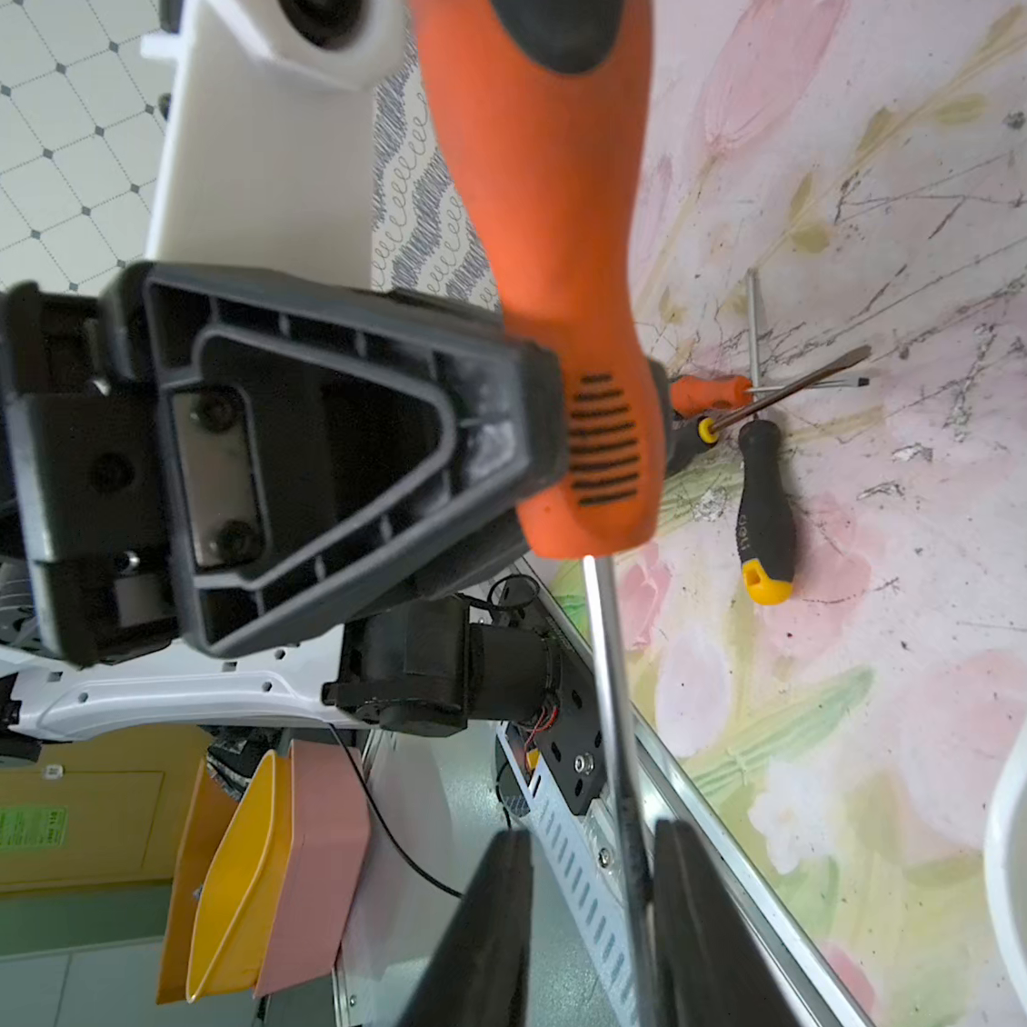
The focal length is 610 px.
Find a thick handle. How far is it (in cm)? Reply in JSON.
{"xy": [765, 512], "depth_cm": 29.5}
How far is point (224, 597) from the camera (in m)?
0.109
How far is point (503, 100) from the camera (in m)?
0.074
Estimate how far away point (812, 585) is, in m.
0.291
